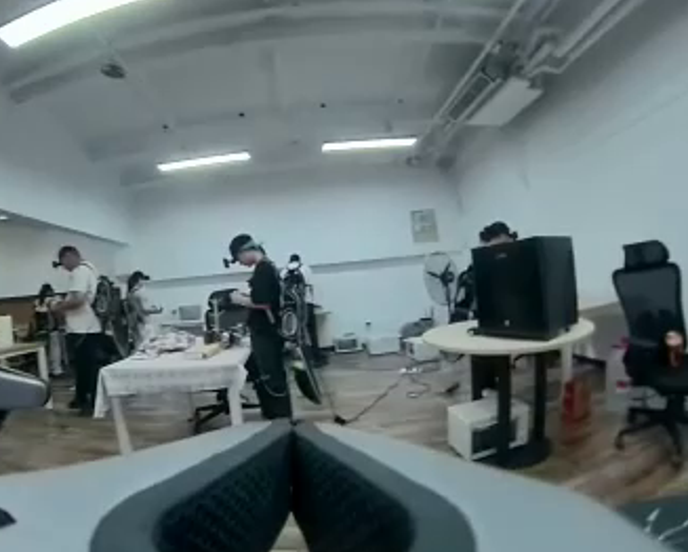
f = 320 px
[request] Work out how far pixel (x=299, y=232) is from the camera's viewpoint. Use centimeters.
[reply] 492.5 cm.
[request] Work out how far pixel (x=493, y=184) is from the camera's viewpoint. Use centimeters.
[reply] 421.6 cm.
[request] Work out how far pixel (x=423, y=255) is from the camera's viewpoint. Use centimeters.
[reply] 517.5 cm.
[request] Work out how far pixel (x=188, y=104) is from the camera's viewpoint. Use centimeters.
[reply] 316.9 cm.
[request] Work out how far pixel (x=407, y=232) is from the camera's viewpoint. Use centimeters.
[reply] 515.4 cm.
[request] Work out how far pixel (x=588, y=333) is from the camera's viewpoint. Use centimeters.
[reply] 138.2 cm.
